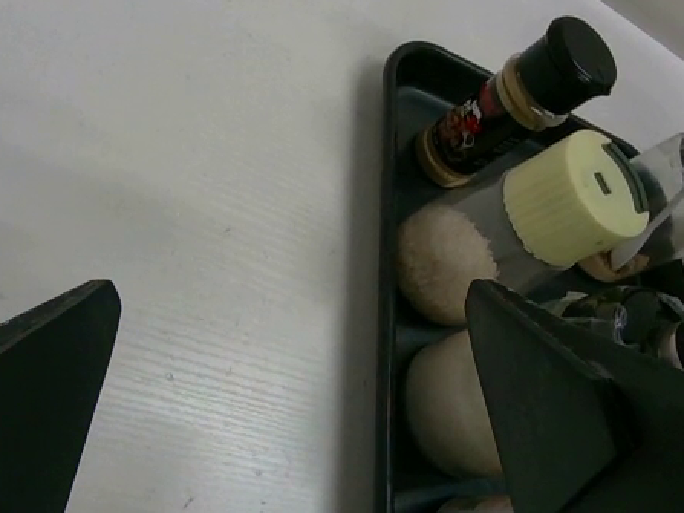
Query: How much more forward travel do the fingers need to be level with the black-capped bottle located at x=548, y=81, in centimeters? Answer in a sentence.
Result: The remaining forward travel before the fingers are even with the black-capped bottle located at x=548, y=81 is 13.8 cm.
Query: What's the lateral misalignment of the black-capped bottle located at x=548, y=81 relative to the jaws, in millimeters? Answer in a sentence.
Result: The left-right offset of the black-capped bottle located at x=548, y=81 with respect to the end effector is 113 mm right.
